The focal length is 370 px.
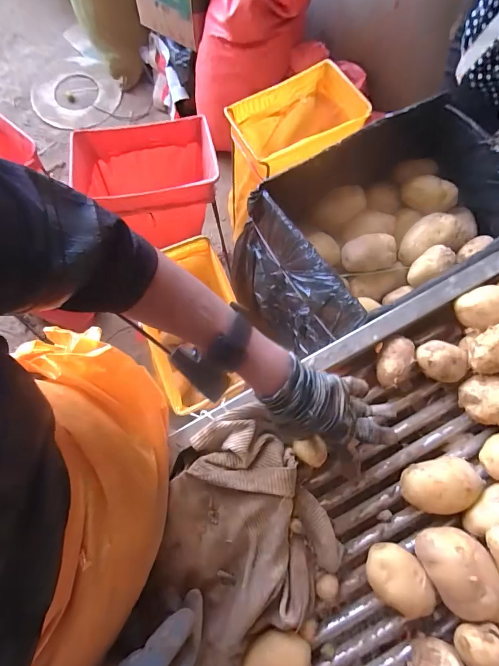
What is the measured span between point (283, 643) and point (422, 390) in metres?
0.35

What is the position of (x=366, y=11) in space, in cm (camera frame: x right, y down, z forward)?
(36.0, -100.3, 125.6)

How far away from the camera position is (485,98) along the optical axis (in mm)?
765

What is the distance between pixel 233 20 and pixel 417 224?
0.90 m

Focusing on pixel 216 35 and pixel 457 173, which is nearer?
pixel 457 173

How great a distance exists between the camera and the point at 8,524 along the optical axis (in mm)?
208

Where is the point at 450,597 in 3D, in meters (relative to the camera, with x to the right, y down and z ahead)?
(0.219, 0.293, 0.414)

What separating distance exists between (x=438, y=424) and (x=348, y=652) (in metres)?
0.31

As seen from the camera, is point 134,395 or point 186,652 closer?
point 186,652

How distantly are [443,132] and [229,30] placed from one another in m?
0.81

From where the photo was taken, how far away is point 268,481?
44.0 cm

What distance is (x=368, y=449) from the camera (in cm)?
50.5

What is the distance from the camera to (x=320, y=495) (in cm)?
49.5

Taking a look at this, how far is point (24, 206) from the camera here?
0.778 feet

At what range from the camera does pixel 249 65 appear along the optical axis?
1251mm

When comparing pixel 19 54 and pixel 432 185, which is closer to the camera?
pixel 432 185

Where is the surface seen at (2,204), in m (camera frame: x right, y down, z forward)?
(-0.153, -0.078, 0.225)

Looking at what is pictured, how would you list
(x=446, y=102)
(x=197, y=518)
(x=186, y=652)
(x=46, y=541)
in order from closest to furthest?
(x=46, y=541) < (x=186, y=652) < (x=197, y=518) < (x=446, y=102)

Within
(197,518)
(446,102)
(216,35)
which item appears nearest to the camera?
(197,518)

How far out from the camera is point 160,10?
1.36 meters

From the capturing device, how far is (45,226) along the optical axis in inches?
9.66

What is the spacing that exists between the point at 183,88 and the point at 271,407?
147.3 centimetres

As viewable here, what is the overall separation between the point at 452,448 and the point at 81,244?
0.51m
